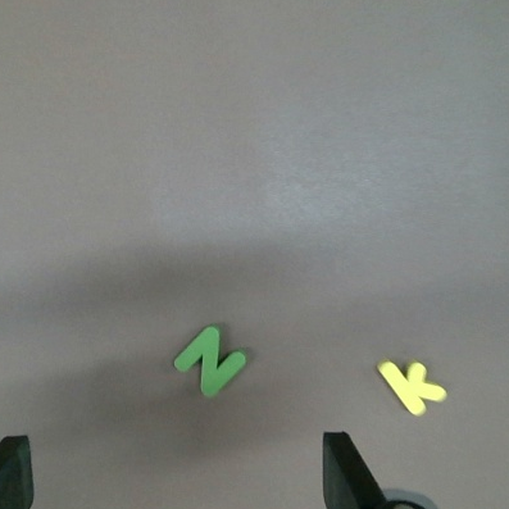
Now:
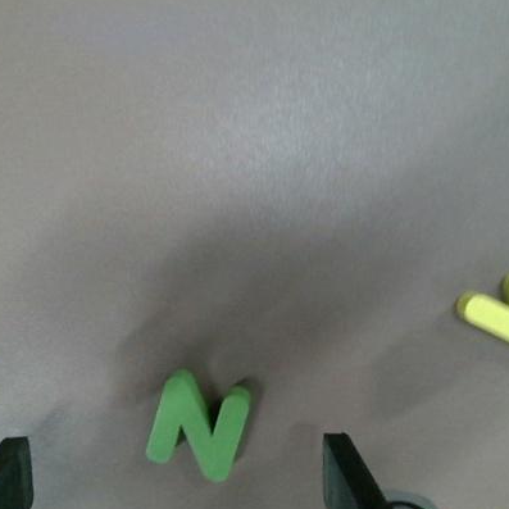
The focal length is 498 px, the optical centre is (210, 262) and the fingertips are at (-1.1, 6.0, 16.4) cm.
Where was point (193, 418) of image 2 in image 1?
[210, 354]
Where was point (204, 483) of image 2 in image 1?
[196, 394]
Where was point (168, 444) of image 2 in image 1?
[189, 361]
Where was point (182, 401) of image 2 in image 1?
[209, 342]
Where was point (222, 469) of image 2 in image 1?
[213, 389]
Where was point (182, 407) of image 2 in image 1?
[208, 345]
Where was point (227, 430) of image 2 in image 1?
[227, 368]
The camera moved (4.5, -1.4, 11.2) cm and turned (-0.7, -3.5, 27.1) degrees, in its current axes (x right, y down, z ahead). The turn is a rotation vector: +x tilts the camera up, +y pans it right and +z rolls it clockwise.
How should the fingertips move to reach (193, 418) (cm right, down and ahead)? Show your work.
Same point in image 1: (210, 354)
Lens distortion: small
Corrected for the turn = (210, 354) rotated by (0.7, 3.5, -27.1) degrees = (280, 331)
Shift in x = 280 - 193 = 87 px
Pixels from centre = 280 - 210 = 70 px
Depth = (focal length * move right - pixels from centre * move ahead) / shift = (498 * 4.5 - 70 * 11.2) / 87 = (2241 - 784) / 87 = 1457 / 87 = 16.7 cm
Right of the camera = (x - centre x) * depth / focal length = (193 - 210) * 16.7 / 498 = -0.6 cm
Down from the camera = (y - centre y) * depth / focal length = (418 - 262) * 16.7 / 498 = 5.2 cm
From the fingertips = (right, down, depth) - fingertips = (-0.6, 5.2, 16.7) - (-1.1, 6.0, 16.4) = (0.5, -0.8, 0.3) cm
If I closed now, would that point be between the fingertips? yes
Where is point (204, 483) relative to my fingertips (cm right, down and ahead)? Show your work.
Same point in image 1: (196, 394)
Lens distortion: small
Corrected for the turn = (196, 394) rotated by (0.7, 3.5, -27.1) degrees = (286, 373)
Shift in y = 373 - 483 = -110 px
Pixels from centre = 373 - 262 = 111 px
Depth = (focal length * move down - pixels from centre * move ahead) / shift = (498 * (-1.4) - 111 * 11.2) / (-110) = (-697.2 - 1243.2) / (-110) = -1940.4 / (-110) = 17.6 cm
Right of the camera = (x - centre x) * depth / focal length = (204 - 210) * 17.6 / 498 = -0.2 cm
Down from the camera = (y - centre y) * depth / focal length = (483 - 262) * 17.6 / 498 = 7.8 cm
From the fingertips = (right, down, depth) - fingertips = (-0.2, 7.8, 17.6) - (-1.1, 6.0, 16.4) = (0.9, 1.8, 1.2) cm
If I closed now, would that point be between the fingertips? no
